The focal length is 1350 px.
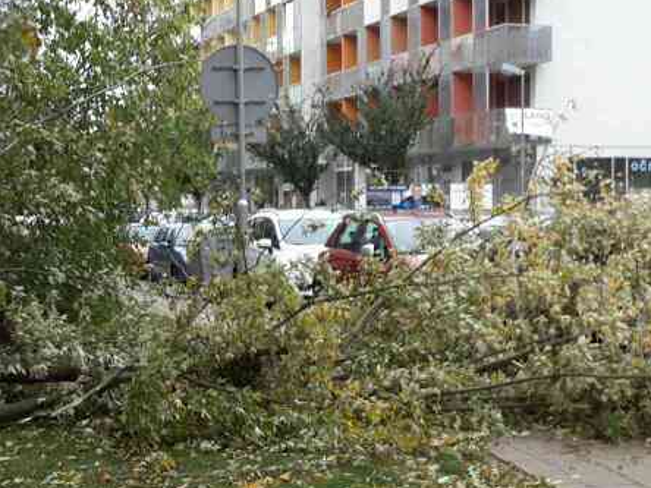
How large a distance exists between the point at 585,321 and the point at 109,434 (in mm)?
3320

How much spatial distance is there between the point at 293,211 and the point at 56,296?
1428cm

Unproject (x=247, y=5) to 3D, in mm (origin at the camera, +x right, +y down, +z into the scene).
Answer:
(-4019, -12332, 70208)

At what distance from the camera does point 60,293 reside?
10.5 meters

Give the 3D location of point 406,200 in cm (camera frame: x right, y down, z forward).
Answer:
(179, -97, 2963)

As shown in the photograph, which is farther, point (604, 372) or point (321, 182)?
point (321, 182)

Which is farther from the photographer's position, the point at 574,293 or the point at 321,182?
the point at 321,182

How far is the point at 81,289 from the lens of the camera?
34.2ft

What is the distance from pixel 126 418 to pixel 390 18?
4487cm

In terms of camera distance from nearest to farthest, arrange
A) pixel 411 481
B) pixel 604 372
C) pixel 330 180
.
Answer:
pixel 411 481 → pixel 604 372 → pixel 330 180

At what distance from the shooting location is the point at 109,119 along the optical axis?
10.7 meters

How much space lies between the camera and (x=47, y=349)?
27.4 ft

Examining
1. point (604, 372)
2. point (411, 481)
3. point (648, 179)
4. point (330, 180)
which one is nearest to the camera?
point (411, 481)

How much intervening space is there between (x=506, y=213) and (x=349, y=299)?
1427 mm

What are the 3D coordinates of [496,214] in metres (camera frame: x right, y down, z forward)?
(1.26, -0.22, 9.89)

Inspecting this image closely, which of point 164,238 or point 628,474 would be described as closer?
point 628,474

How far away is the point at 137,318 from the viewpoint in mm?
9104

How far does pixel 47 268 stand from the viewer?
9804 millimetres

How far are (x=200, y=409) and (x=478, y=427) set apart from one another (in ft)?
6.52

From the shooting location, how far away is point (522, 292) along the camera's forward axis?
9.58 meters

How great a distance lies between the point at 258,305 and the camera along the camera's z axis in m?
8.80

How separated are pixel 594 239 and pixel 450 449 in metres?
2.72

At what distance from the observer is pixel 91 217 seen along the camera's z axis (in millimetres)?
10273
